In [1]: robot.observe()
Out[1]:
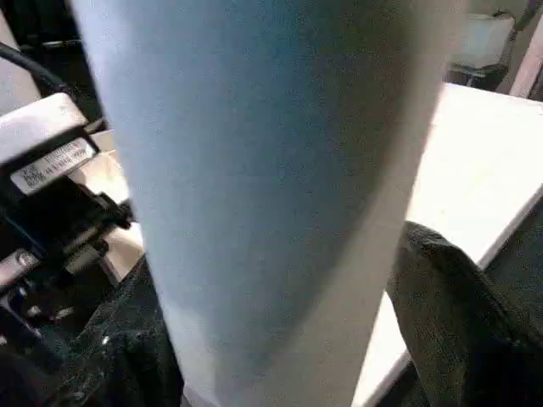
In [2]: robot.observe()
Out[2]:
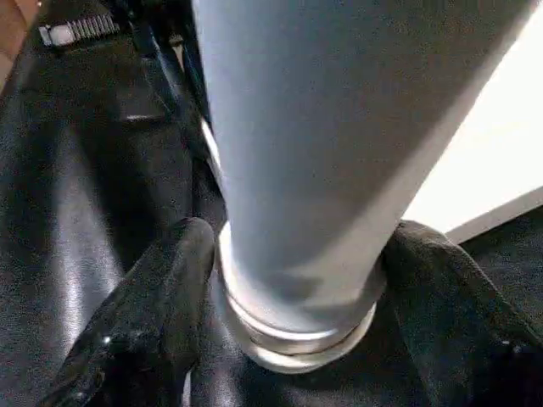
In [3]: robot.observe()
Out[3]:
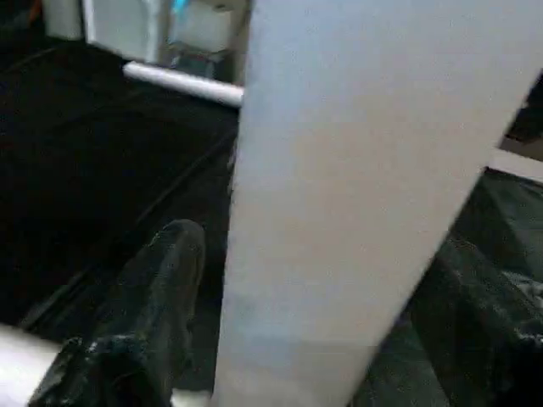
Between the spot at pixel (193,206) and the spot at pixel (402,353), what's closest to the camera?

Looking at the spot at pixel (193,206) and the spot at pixel (402,353), the camera sits closer to the spot at pixel (402,353).

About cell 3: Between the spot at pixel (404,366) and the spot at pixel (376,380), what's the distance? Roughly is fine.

The distance separating the spot at pixel (404,366) and the spot at pixel (376,380) is roughly 1 in.

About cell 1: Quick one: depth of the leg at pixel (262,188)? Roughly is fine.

Looking through the camera, the leg at pixel (262,188) is about 2 in away.

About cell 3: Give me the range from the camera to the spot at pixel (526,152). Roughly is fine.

The photo places the spot at pixel (526,152) at a depth of 46 in.

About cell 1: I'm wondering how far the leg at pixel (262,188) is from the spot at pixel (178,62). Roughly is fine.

The actual distance between the spot at pixel (178,62) and the leg at pixel (262,188) is close to 1 in.

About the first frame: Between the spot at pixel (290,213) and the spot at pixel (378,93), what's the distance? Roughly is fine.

The distance from the spot at pixel (290,213) to the spot at pixel (378,93) is 1 in.

